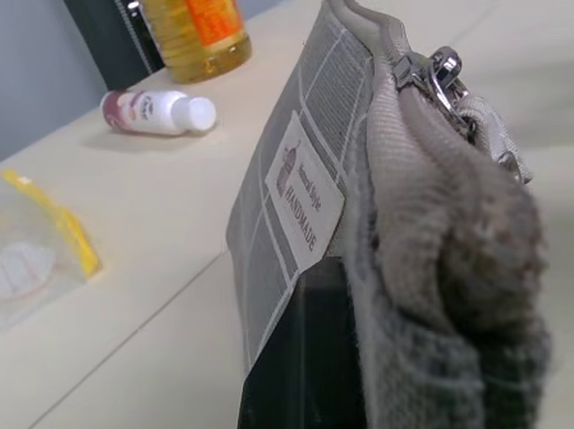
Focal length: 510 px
Tell me the distance from the viewpoint to the spot at x=506, y=0. Reply in plain English.
Close to 483 mm.

Given the spot at x=174, y=330 and the spot at x=326, y=125, return the one farther from the camera. Reply in plain English.
I'd go with the spot at x=174, y=330.

From the camera, how far is the spot at x=348, y=359? Reply in plain English.
Depth: 64 mm.

How far apart, point to point, are the spot at x=428, y=88 and the spot at x=506, y=0? Reply in plain English.
Somewhere around 468 mm.

